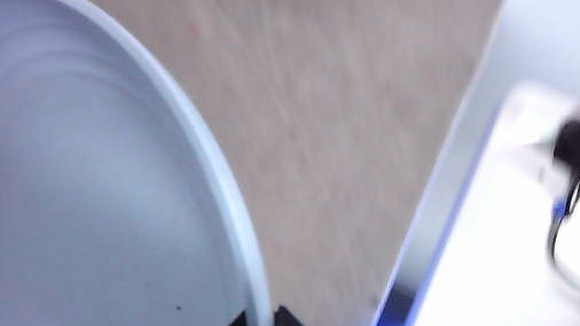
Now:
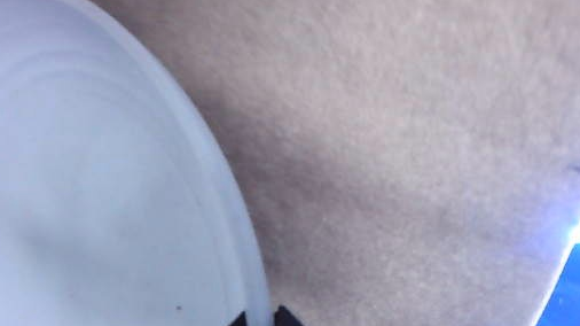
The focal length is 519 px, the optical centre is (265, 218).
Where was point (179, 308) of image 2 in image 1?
moved
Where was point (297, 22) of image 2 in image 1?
hidden
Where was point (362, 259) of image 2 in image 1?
out of view
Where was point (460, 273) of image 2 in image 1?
out of view
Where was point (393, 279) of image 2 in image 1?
out of view
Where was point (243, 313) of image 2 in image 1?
on the gripper
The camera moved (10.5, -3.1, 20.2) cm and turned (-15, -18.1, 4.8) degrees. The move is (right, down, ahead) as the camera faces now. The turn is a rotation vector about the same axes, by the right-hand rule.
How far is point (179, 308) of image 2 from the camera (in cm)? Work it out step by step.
In image 1: it moved, so can't triangulate
Depth by eye ≈ 17.1 cm
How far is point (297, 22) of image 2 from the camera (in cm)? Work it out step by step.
In image 1: hidden, so can't triangulate
Depth by eye ≈ 20.0 cm
